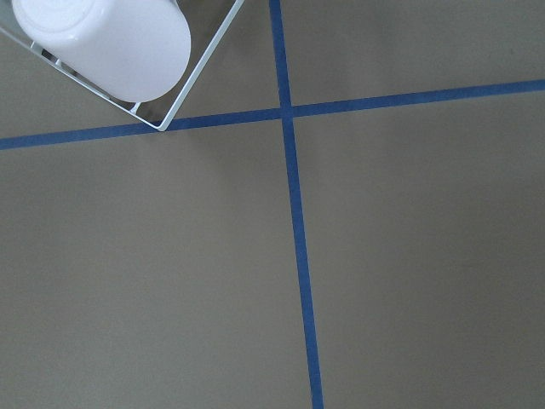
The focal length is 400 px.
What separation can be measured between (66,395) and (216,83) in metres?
0.313

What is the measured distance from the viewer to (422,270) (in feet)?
1.160

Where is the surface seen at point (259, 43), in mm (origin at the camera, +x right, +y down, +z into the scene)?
(-12, -146, 352)

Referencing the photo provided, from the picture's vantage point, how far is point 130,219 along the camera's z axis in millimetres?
355

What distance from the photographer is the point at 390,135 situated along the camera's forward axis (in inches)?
13.87

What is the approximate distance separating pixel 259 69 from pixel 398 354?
0.930 ft

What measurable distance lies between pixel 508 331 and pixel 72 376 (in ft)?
1.294

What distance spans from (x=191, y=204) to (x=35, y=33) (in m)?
0.186

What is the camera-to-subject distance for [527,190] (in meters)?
0.352

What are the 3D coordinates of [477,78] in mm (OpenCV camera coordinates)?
(181, -114, 351)

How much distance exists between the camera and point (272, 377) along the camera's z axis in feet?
1.168

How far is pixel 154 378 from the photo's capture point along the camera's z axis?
35.7 cm

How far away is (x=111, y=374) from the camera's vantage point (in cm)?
35.7

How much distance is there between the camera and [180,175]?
35.4 centimetres

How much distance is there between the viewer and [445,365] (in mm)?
354

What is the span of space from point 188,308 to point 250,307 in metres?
0.056

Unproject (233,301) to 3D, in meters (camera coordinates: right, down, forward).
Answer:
(-0.035, 0.085, 0.355)

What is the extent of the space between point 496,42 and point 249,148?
0.786 ft
